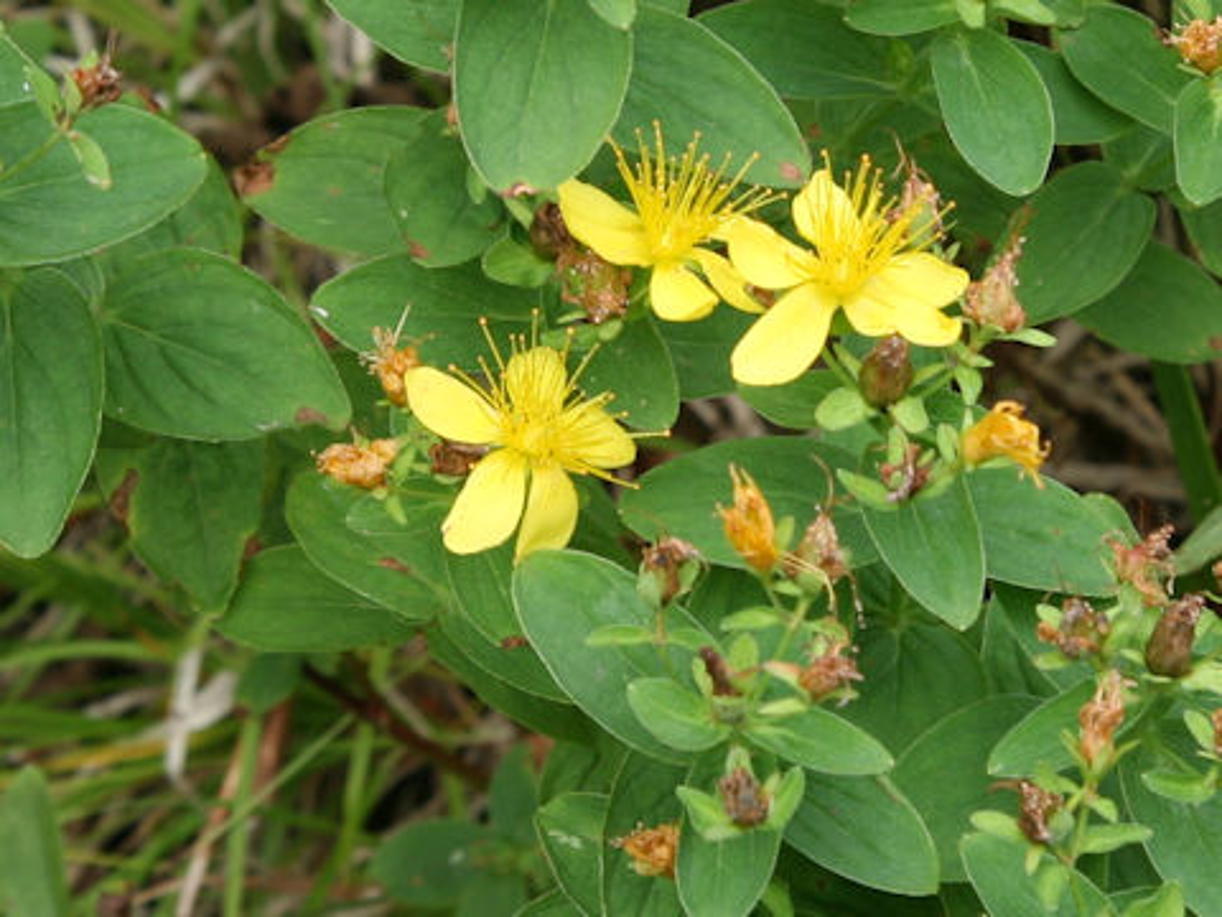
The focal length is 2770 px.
**Question:** For a two-finger grasp, how wide is the oval green leaf @ (x=212, y=352)?
**Answer:** The oval green leaf @ (x=212, y=352): about 2 cm.

**Question:** What would the oval green leaf @ (x=212, y=352) measure tip to tip?
**Answer:** About 3 cm, I think.

**Question:** Compared to 3 cm, is the green leaf @ (x=711, y=487) wider?
**Answer:** No.

**Question:** Distance of the yellow flower petal @ (x=785, y=337) from the lens?
**Answer:** I'd estimate 30 cm.

**Question:** Before I pick it up, is the yellow flower @ (x=841, y=276) wider than 1.4 cm?
**Answer:** Yes.

